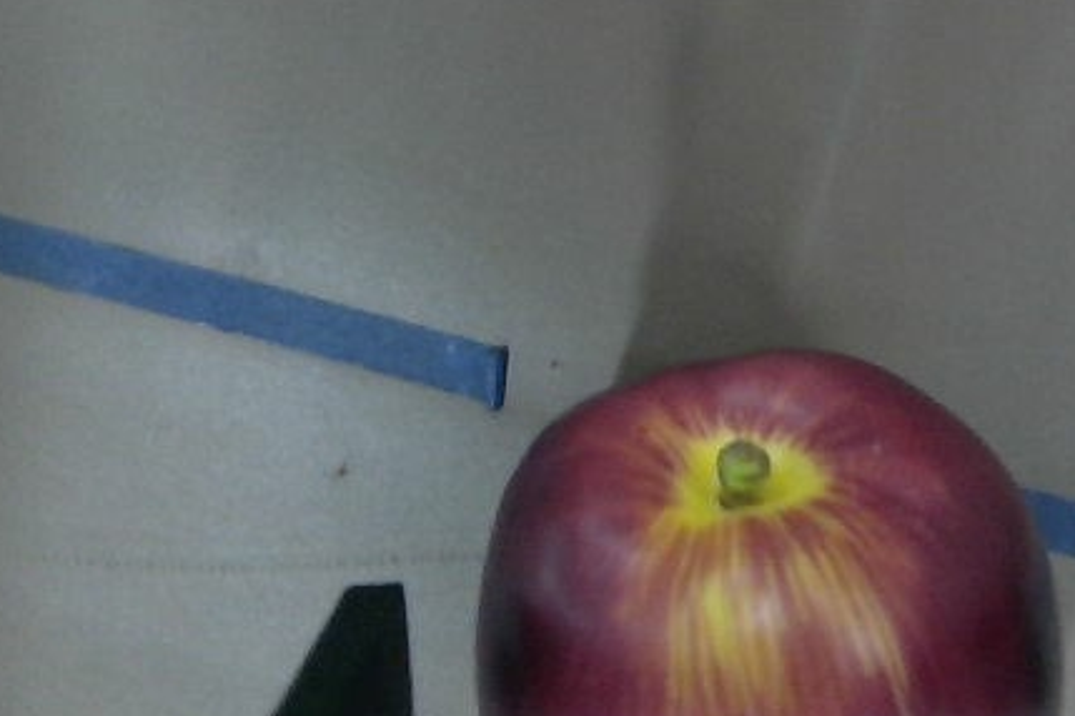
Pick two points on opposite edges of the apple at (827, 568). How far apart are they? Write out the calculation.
Physical size ≈ 7.0 cm
Edges: (487, 568), (1046, 568)
Size in pixels = 1046 − 487 = 559 px
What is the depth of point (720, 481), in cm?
14.0
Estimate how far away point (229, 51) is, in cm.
18.5
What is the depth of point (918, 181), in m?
0.180
